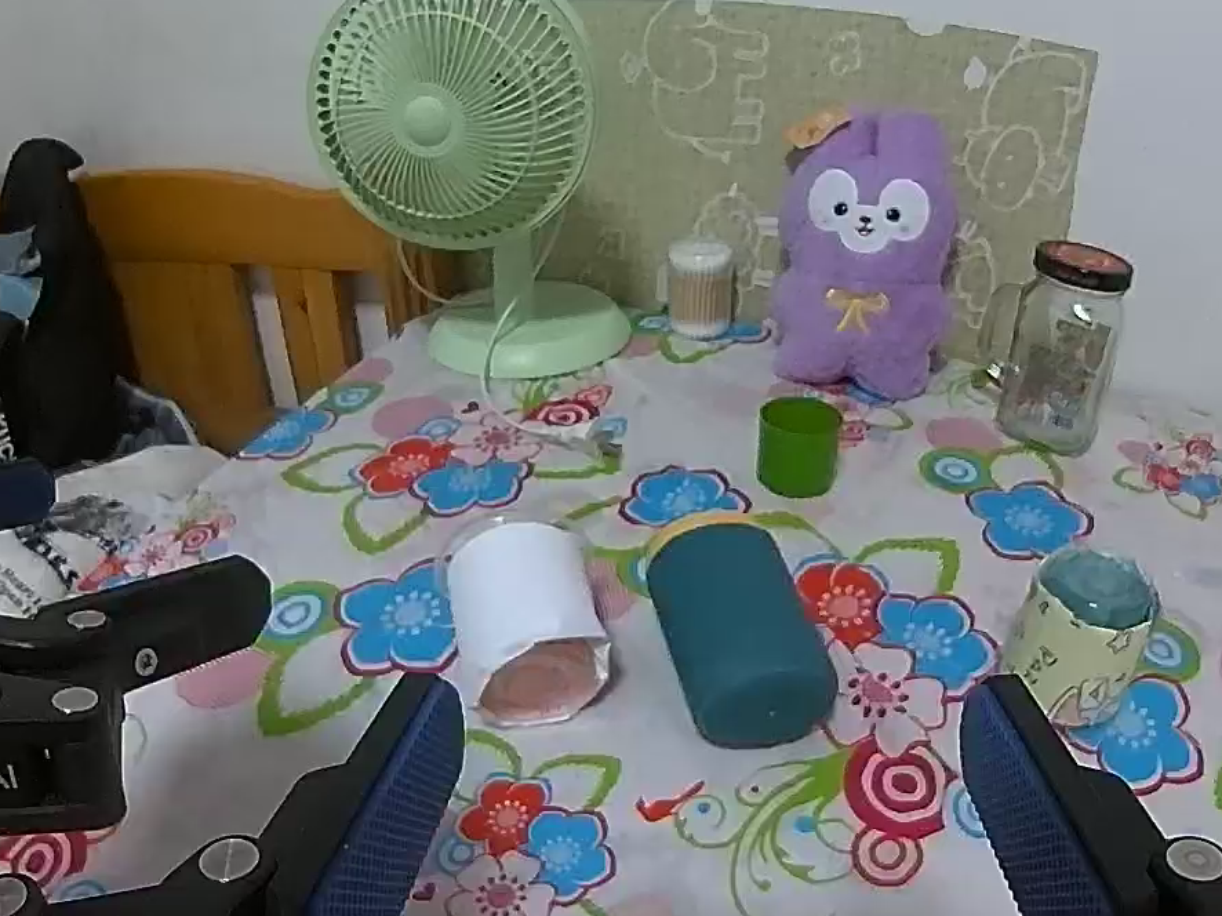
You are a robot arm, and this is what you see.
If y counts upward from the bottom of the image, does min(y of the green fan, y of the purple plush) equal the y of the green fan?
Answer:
No.
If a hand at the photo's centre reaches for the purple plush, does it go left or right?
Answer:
Right.
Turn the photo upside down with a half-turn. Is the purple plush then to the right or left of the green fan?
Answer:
Left.
